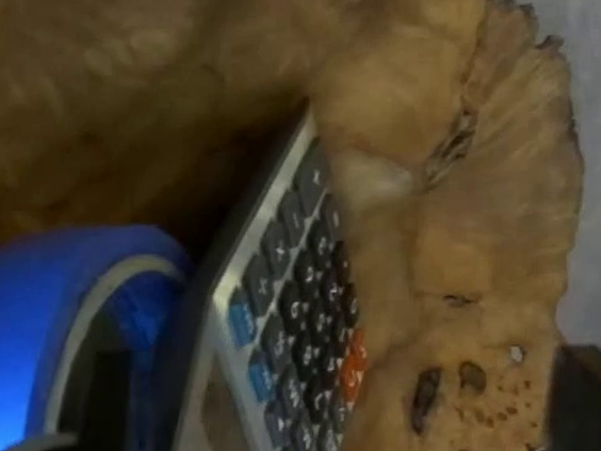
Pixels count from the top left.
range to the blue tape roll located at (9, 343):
0.159m
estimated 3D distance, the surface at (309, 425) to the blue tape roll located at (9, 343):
0.103m
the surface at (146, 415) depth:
0.167m
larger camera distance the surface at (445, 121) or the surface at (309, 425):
the surface at (445, 121)
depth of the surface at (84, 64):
0.194m
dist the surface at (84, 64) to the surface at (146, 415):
0.078m
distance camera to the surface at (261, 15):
0.231m
